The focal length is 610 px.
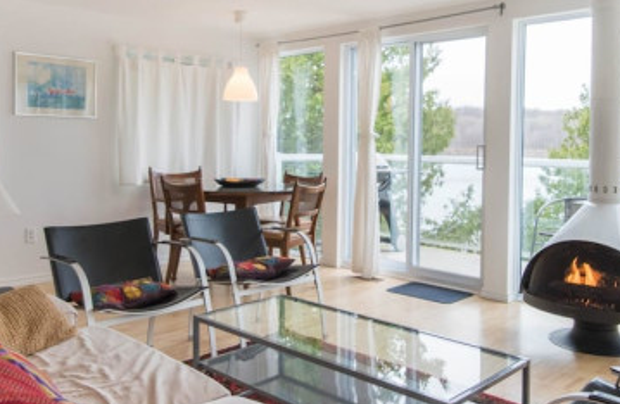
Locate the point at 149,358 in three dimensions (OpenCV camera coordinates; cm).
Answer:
(-55, 53, 216)

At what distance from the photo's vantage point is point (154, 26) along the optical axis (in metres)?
5.44

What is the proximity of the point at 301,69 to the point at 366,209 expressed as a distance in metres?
1.70

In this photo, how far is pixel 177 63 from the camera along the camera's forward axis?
5564mm

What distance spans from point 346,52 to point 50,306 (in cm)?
383

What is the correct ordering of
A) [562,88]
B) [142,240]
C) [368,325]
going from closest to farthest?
[368,325] < [142,240] < [562,88]

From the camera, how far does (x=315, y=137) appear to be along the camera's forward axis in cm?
595

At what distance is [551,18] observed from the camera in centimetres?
419

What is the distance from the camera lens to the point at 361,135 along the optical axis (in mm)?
5212

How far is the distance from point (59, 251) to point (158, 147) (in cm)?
252

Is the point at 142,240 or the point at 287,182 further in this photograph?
the point at 287,182

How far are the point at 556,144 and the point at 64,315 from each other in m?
3.39

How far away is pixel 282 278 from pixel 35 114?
2.59 meters

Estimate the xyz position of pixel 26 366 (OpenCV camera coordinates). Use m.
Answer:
(-0.62, 0.36, 1.40)

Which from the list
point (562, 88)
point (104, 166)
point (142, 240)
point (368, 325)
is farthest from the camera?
point (104, 166)

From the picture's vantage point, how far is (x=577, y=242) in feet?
11.1

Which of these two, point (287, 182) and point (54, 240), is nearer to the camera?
point (54, 240)

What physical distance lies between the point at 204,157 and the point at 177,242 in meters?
2.44

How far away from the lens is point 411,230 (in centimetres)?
519

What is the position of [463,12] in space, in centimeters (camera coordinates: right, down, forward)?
(120, -147, 454)

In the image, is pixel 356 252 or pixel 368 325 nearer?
pixel 368 325

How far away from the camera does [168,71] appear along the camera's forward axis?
552 centimetres

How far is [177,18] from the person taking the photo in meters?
5.29
